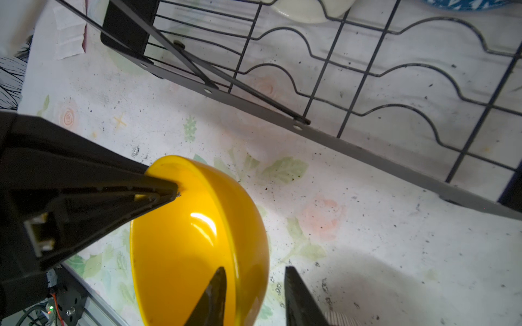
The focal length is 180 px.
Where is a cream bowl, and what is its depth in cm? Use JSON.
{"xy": [310, 11], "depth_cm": 17.8}
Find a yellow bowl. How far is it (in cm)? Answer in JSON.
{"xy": [197, 254], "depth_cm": 15.0}
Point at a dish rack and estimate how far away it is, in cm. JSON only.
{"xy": [367, 71], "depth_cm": 17.8}
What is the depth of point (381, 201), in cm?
18.1
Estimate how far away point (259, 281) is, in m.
0.091
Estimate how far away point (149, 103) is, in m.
0.279
